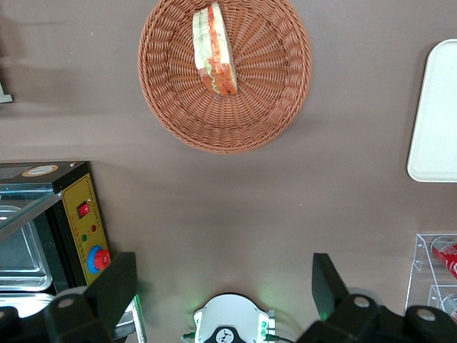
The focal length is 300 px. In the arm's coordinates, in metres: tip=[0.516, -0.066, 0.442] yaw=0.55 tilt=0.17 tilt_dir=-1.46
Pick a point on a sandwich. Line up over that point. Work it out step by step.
Sandwich: pixel (214, 49)
Going straight down, the gripper lands at: (257, 119)
Gap right in the image: about -0.060 m
Gap up in the image: about 0.120 m
Image right, in the arm's axes = (cos(yaw), sin(yaw)) = (cos(0.55), sin(0.55)) = (0.853, 0.523)
Image up, in the arm's axes = (-sin(yaw), cos(yaw)) = (-0.523, 0.853)
Move = gap right * image right + gap up * image up = -0.060 * (0.853, 0.523) + 0.120 * (-0.523, 0.853) = (-0.114, 0.071) m
New position = tip + move = (0.516, -0.066) + (-0.114, 0.071) = (0.402, 0.005) m
Length of the move = sqrt((-0.114)^2 + 0.071^2) = 0.134 m
Lined up to begin with (within 0.02 m)? 0.134 >= 0.02, so no
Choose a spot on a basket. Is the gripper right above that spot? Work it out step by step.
Basket: pixel (262, 111)
Going straight down, the gripper lands at: (257, 119)
Gap right in the image: about 0.010 m
Gap up in the image: about 0.014 m
Image right, in the arm's axes = (cos(yaw), sin(yaw)) = (cos(0.55), sin(0.55)) = (0.853, 0.523)
Image up, in the arm's axes = (-sin(yaw), cos(yaw)) = (-0.523, 0.853)
Move = gap right * image right + gap up * image up = 0.010 * (0.853, 0.523) + 0.014 * (-0.523, 0.853) = (0.001, 0.017) m
New position = tip + move = (0.516, -0.066) + (0.001, 0.017) = (0.517, -0.049) m
Length of the move = sqrt(0.001^2 + 0.017^2) = 0.017 m
Lined up (within 0.02 m)? 0.017 < 0.02, so yes
